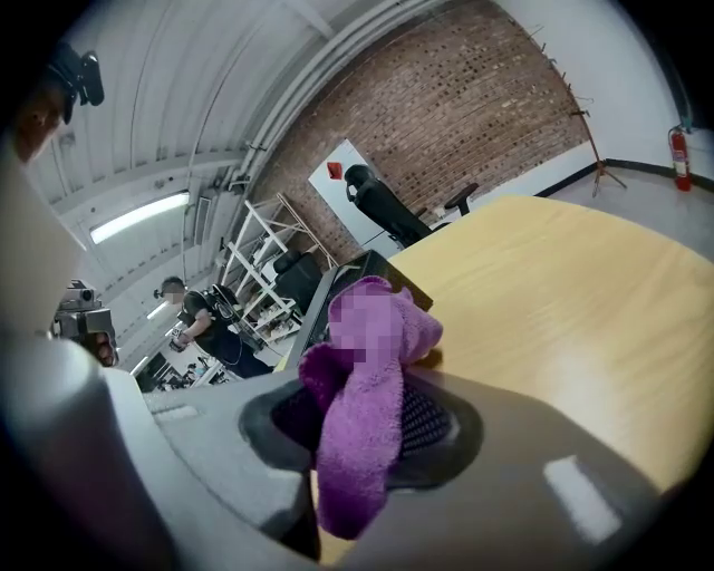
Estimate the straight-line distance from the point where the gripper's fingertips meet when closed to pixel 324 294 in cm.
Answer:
9.7

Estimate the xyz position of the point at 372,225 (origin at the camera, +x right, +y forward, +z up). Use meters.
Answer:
(0.096, 1.459, 0.507)

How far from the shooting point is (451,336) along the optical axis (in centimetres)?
13.5

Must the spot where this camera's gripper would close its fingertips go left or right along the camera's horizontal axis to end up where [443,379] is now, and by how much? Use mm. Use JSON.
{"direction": "right", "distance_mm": 50}

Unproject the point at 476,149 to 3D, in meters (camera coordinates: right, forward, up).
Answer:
(1.142, 1.209, 1.312)

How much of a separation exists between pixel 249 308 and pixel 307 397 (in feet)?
12.49

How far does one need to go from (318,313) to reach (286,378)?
10.5cm

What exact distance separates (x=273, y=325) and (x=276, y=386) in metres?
4.39

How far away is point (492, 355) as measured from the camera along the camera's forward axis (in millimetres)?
96

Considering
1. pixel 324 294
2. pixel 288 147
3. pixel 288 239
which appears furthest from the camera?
pixel 288 239

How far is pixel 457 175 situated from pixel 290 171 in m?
2.08

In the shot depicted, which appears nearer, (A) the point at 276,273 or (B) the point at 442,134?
(B) the point at 442,134

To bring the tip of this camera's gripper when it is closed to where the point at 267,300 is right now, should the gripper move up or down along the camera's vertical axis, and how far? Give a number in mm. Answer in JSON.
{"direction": "down", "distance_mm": 368}

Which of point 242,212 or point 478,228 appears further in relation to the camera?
point 242,212

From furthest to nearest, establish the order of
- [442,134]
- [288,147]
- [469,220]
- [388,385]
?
1. [288,147]
2. [442,134]
3. [469,220]
4. [388,385]

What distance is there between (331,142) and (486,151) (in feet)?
5.51

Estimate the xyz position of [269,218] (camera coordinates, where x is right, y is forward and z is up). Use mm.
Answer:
(-1436, 2344, 1007)

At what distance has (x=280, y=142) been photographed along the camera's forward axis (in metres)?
1.75

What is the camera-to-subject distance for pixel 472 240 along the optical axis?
0.24 m

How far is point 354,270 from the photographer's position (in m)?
0.15

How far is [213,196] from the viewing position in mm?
1795

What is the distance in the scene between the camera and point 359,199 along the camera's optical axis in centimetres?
87.3

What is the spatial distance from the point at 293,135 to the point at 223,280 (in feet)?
9.69

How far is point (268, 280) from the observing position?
8.300 feet

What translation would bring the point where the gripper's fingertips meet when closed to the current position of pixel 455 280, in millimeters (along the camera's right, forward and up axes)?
(126, 89, 55)

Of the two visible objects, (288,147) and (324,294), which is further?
(288,147)

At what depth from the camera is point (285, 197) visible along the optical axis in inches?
87.07
